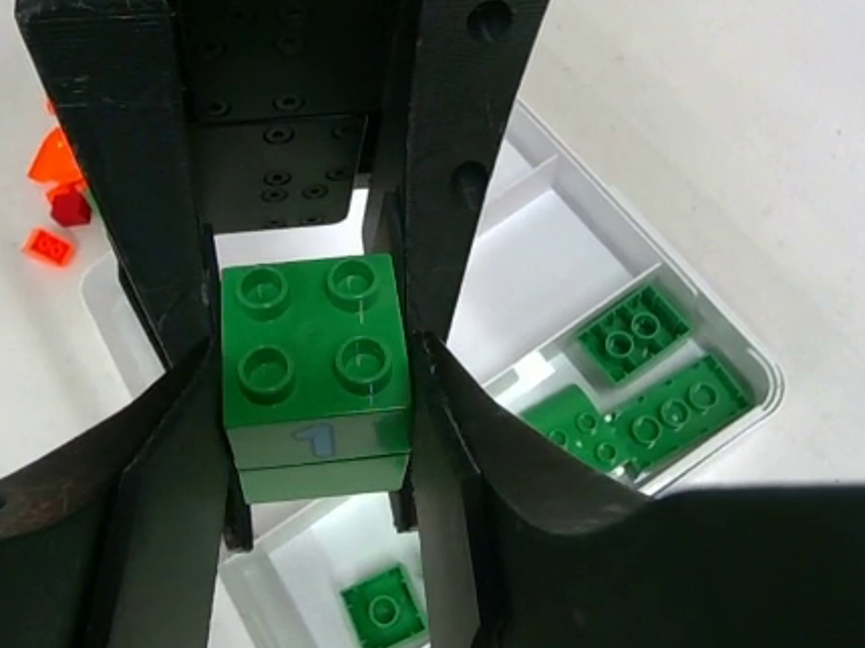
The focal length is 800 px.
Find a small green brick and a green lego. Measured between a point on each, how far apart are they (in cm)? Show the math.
Small green brick: at (703, 399), depth ≈ 38.0 cm
Green lego: at (381, 604), depth ≈ 36.2 cm
Gap in the image plane ≈ 18.0 cm
Depth gap = 38.0 − 36.2 = 1.8 cm
Total distance = √(gap in the image plane² + depth gap²) = √(18.0² + 1.8²) = 18.1 cm
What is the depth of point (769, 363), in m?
0.35
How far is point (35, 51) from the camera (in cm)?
12.1
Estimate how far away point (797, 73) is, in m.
0.46
